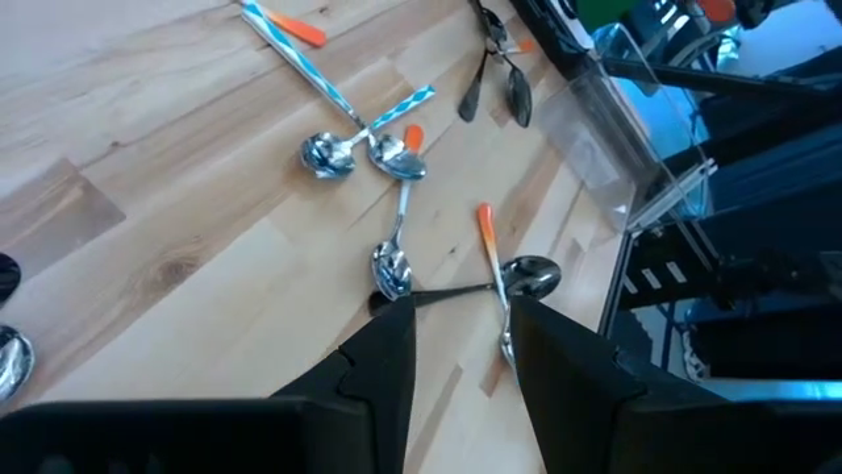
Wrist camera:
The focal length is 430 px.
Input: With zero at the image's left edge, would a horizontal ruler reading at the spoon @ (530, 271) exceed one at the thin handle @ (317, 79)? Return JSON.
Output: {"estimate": "yes"}
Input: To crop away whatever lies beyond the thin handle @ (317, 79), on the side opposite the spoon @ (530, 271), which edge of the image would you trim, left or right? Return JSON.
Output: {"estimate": "left"}
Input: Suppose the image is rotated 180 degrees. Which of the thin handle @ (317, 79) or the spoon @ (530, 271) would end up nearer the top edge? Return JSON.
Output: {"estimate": "the spoon"}
